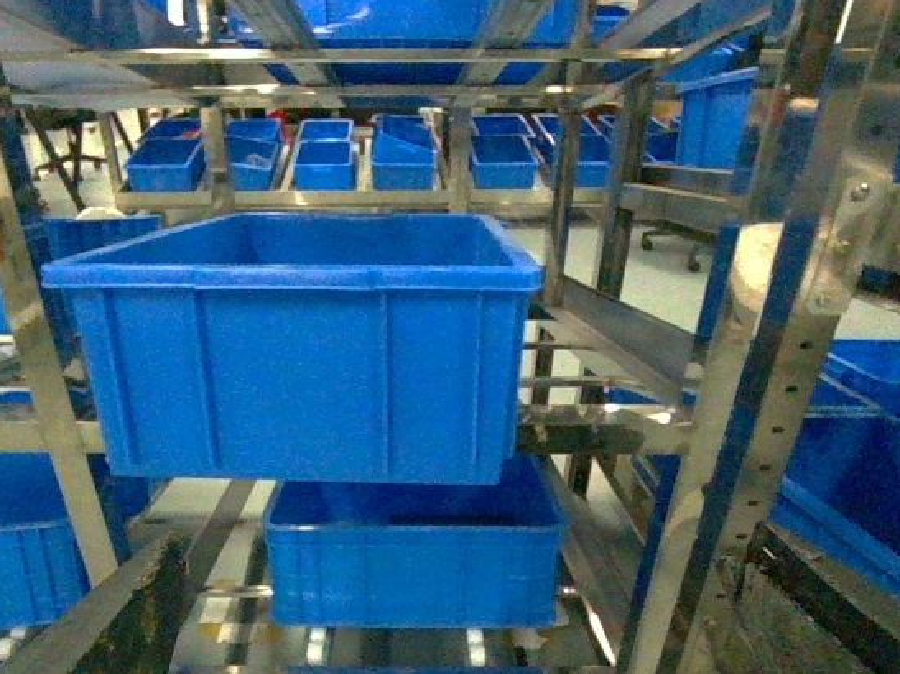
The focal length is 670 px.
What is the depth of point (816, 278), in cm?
62.3
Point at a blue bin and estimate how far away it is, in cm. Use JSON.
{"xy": [339, 392], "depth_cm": 48.7}
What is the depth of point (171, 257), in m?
0.67
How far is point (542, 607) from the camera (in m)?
0.95
